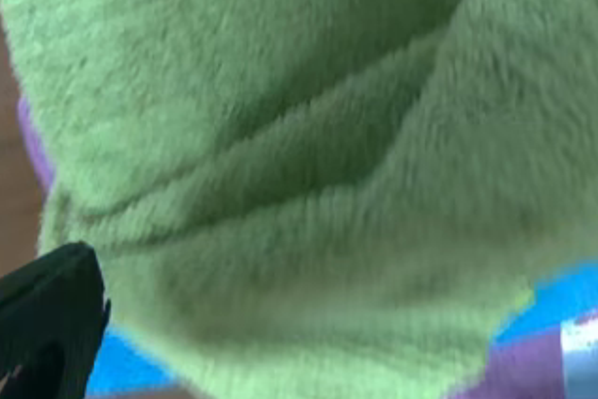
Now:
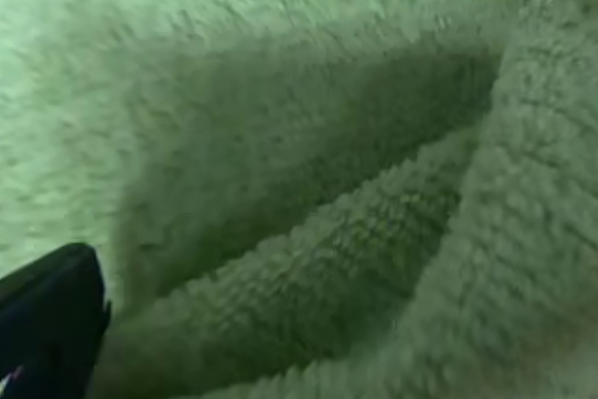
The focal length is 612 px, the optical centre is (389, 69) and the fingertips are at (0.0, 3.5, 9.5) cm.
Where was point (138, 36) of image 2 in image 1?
out of view
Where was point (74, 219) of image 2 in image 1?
[138, 103]
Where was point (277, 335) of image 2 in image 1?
[300, 179]
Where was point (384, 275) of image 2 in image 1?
[381, 129]
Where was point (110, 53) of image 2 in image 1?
out of view
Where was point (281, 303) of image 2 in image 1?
[303, 155]
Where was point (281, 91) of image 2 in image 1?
[301, 0]
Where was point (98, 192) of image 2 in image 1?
[156, 82]
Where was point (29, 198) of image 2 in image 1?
[98, 90]
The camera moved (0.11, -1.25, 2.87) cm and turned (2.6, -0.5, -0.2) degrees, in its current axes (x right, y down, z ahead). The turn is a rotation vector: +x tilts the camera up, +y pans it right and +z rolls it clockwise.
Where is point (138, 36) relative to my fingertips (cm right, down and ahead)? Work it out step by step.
Same point in image 1: out of view, so can't triangulate
Depth by eye ≈ 10.8 cm
Right of the camera = (x − centre x) × depth ÷ focal length = (138 − 389) × 10.8 ÷ 612 = -4.4 cm
Down from the camera = (y − centre y) × depth ÷ focal length = (36 − 69) × 10.8 ÷ 612 = -0.6 cm
From the fingertips = (right, down, depth) − fingertips = (-4.4, -0.6, 10.8) − (0.0, 3.5, 9.5) = (-4.4, -4.1, 1.3) cm
If I closed now, would that point be between the fingertips? no
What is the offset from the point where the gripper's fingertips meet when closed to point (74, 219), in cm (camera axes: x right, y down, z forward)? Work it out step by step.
Same point in image 1: (138, 103)
Lens distortion: small
Without the rotation = (138, 103) rotated by (-2.6, 0.5, 0.2) degrees = (143, 130)
Shift in y = 130 − 219 = -89 px
Pixels from centre = 130 − 69 = 61 px
Depth = (focal length × move down − pixels from centre × move ahead) ÷ shift = (612 × (-1.25) − 61 × 2.87) ÷ (-89) = (-765 − 175.07) ÷ (-89) = -940.07 ÷ (-89) = 10.6 cm
Right of the camera = (x − centre x) × depth ÷ focal length = (74 − 389) × 10.6 ÷ 612 = -5.5 cm
Down from the camera = (y − centre y) × depth ÷ focal length = (219 − 69) × 10.6 ÷ 612 = 2.6 cm
From the fingertips = (right, down, depth) − fingertips = (-5.5, 2.6, 10.6) − (0.0, 3.5, 9.5) = (-5.5, -0.9, 1.1) cm
If I closed now, would that point be between the fingertips? no
